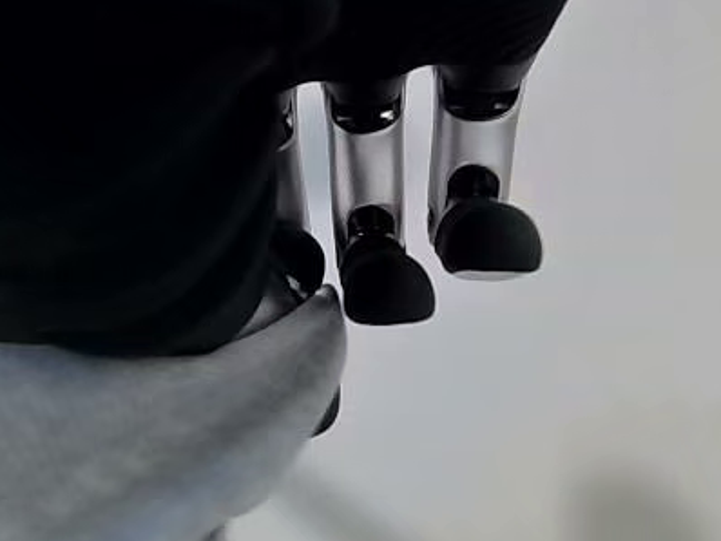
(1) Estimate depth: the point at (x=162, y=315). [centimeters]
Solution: 7.9
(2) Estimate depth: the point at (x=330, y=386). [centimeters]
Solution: 11.0
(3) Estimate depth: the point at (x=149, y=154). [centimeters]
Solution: 5.9
